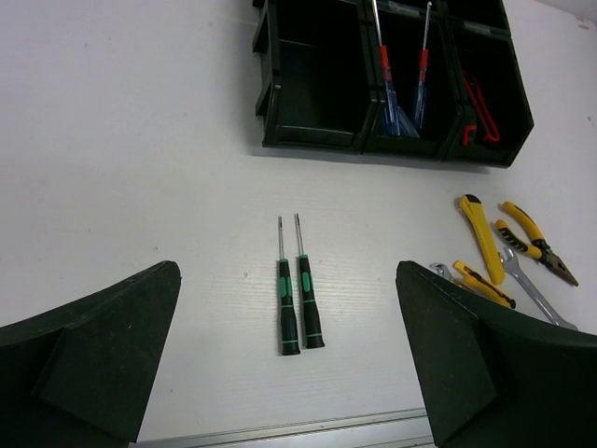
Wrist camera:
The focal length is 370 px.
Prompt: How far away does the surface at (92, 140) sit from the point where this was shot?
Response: Around 14.0 in.

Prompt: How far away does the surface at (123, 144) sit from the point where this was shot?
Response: Around 14.4 in.

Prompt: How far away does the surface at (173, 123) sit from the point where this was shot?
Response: Around 15.3 in.

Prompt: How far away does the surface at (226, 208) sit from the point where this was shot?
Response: Around 15.2 in.

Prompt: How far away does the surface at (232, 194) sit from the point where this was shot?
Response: Around 15.4 in.

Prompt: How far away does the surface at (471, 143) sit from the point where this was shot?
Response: Around 18.2 in.

